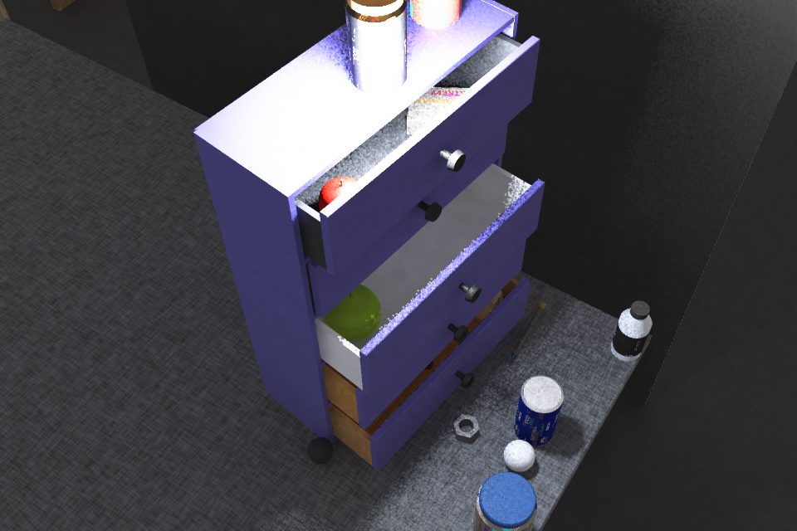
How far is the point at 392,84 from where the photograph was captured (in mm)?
1017

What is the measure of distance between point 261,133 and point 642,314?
0.735 metres

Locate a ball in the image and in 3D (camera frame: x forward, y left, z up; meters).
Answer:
[519, 455], at (1.350, -0.189, -0.298)

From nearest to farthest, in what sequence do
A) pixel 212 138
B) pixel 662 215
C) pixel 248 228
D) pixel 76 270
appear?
pixel 212 138 → pixel 248 228 → pixel 76 270 → pixel 662 215

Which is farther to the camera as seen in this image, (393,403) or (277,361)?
(393,403)

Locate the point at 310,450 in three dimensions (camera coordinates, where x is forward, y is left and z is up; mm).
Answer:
(1374, 141, -295)

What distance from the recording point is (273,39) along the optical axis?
85.83 inches

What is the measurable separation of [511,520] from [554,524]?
1.046 metres

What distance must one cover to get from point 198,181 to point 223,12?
649 mm

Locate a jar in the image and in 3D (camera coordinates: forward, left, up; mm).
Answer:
(505, 504), at (1218, -150, -337)

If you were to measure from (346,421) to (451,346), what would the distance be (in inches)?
10.59

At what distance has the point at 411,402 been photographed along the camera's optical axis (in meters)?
1.331

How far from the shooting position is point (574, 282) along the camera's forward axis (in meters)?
2.163

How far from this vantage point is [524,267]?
88.16 inches

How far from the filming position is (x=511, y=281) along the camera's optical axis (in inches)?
58.84

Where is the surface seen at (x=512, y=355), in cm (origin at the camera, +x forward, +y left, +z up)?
(150.8, -19.9, -15.7)

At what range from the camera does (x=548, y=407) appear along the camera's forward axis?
1318mm

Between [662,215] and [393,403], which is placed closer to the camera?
[393,403]

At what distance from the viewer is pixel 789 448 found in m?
2.294
